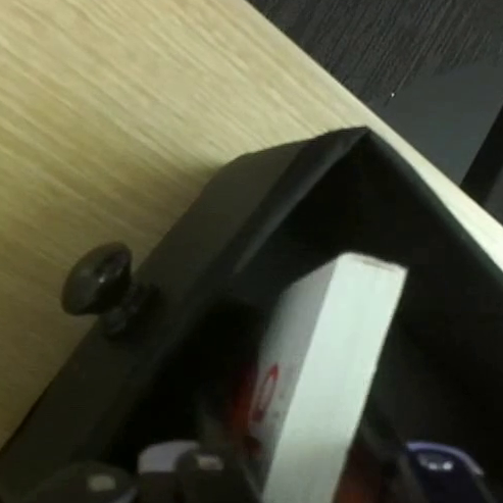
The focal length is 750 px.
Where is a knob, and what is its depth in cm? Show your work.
Location: (98, 293)
Edges: (77, 262), (139, 315)
Size in pixels = sqrt((139 - 77)^2 + (315 - 262)^2) = 82 px
Actual size: about 2.2 cm
Depth = focal length * actual size / size in pixels = 750 * 2.2 / 82 = 20.1 cm
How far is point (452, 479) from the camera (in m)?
0.123
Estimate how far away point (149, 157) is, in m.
0.239
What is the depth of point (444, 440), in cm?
27.8
